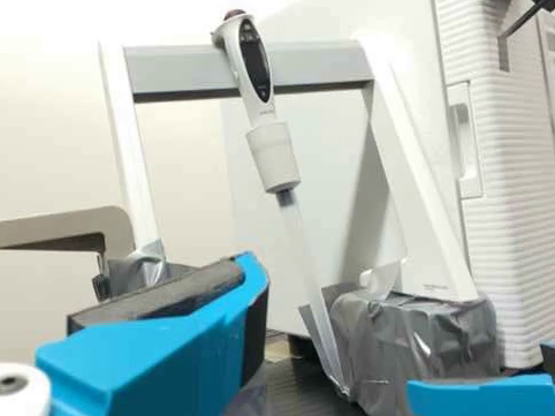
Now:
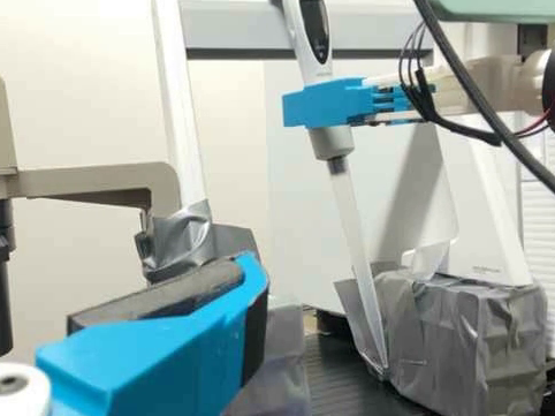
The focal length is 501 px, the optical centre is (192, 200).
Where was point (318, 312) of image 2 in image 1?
[288, 337]
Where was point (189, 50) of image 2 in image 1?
[136, 94]
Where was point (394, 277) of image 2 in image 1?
[352, 298]
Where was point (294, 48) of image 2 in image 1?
[238, 87]
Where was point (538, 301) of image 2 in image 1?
[486, 313]
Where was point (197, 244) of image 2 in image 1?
[153, 284]
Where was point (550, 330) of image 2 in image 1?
[502, 340]
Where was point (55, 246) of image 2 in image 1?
[27, 286]
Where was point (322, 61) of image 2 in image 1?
[265, 100]
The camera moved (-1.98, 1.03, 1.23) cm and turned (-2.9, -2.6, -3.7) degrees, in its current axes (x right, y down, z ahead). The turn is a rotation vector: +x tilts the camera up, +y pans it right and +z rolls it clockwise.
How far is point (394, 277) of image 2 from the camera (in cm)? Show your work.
Match in image 1: (352, 298)
Lens distortion: small
Without the rotation = (352, 298) rotated by (2.9, 2.6, 3.7) degrees = (370, 284)
Parallax in x = 370 - 394 = -24 px
Pixels from centre = 370 - 192 = 178 px
Depth = (focal length · move right - pixels from centre · move ahead) / parallax = (501 · (-1.98) - 178 · 1.23) / (-24) = (-991.98 - 218.94) / (-24) = -1210.92 / (-24) = 50.5 cm
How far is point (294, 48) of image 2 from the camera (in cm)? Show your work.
Match in image 1: (238, 87)
Lens distortion: small
Without the rotation = (238, 87) rotated by (2.9, 2.6, 3.7) degrees = (270, 63)
Parallax in x = 270 - 294 = -24 px
Pixels from centre = 270 - 192 = 78 px
Depth = (focal length · move right - pixels from centre · move ahead) / parallax = (501 · (-1.98) - 78 · 1.23) / (-24) = (-991.98 - 95.94) / (-24) = -1087.92 / (-24) = 45.3 cm
